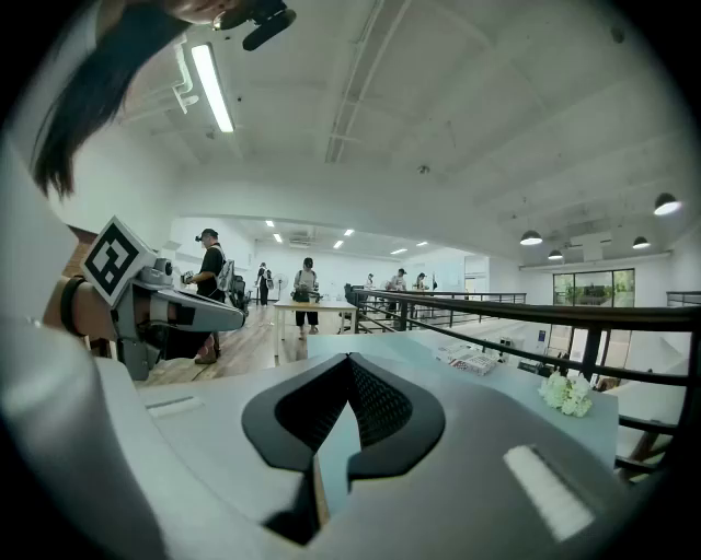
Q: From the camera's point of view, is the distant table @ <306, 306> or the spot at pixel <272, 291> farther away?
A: Looks like the spot at pixel <272, 291>.
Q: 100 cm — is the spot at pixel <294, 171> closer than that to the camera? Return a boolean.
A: false
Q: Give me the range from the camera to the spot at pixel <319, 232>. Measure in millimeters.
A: 4989 mm or so.
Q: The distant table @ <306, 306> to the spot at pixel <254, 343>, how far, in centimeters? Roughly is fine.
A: It's about 125 cm.
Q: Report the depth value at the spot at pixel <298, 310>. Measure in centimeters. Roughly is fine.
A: Its depth is about 213 cm.
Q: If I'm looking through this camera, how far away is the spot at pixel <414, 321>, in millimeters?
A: The camera is 1334 mm from the spot at pixel <414, 321>.
